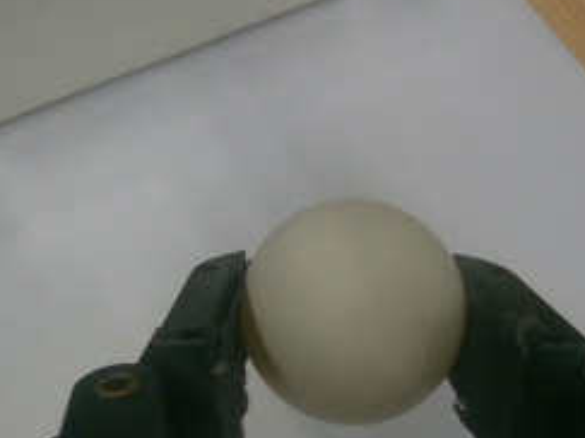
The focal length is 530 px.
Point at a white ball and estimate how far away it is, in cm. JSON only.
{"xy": [355, 299], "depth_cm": 8.2}
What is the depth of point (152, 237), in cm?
26.8
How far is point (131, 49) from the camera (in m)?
0.272
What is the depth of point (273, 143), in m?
0.295
